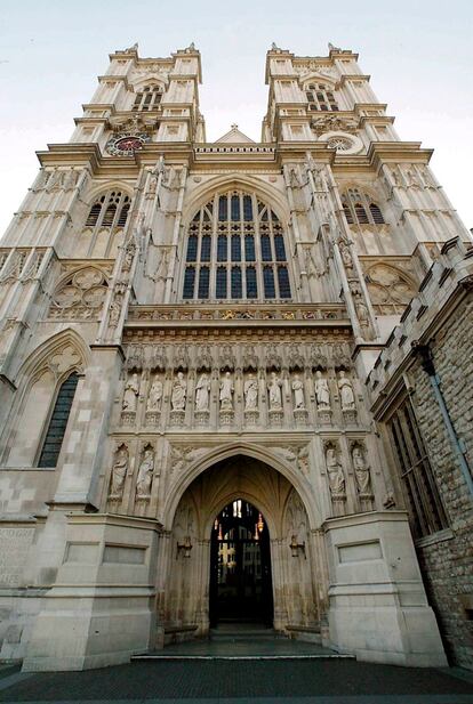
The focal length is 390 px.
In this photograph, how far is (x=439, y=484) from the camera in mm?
7340

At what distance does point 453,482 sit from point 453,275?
3.71 m

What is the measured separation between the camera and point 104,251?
18.2m

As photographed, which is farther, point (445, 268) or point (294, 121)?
point (294, 121)

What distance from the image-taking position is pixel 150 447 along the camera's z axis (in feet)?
33.8

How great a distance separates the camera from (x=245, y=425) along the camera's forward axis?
10602 mm

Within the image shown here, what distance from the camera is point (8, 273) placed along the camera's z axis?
50.8ft

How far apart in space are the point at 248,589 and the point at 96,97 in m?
32.1

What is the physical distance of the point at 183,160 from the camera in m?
21.9

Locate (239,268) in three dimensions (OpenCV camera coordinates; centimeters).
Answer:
(13, -389, 1800)

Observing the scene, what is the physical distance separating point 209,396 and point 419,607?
6.71 metres

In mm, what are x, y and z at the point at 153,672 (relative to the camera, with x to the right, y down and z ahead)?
(-1363, 5281, 6348)

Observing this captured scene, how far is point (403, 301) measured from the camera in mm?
16062

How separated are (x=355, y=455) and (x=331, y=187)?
1399 cm

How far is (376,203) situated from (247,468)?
16249 millimetres

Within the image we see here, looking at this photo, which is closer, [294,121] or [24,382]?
[24,382]

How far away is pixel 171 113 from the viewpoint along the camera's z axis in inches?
1024

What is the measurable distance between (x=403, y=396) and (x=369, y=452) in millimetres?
1997

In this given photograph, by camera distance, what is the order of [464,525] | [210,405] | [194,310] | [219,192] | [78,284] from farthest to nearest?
[219,192] → [78,284] → [194,310] → [210,405] → [464,525]

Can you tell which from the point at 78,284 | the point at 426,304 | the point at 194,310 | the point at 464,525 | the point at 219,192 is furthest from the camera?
the point at 219,192

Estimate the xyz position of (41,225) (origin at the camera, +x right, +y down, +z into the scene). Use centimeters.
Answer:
(-901, -586, 1784)

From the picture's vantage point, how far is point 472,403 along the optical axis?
642cm

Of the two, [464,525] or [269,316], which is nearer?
[464,525]
